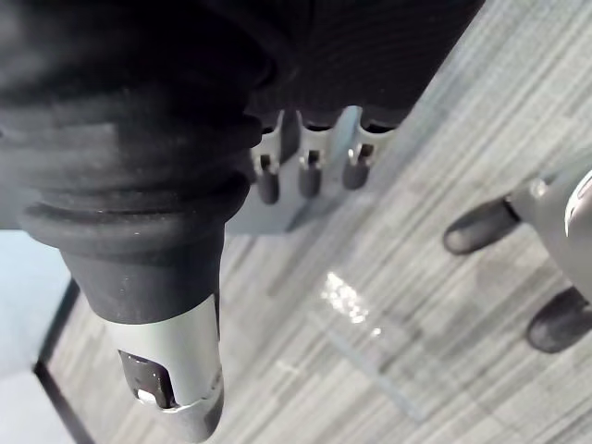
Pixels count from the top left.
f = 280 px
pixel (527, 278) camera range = 45.8 cm
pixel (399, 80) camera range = 7.9 cm
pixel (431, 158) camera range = 51.3 cm
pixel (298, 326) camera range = 64.9 cm
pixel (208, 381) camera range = 7.7 cm
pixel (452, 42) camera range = 6.9 cm
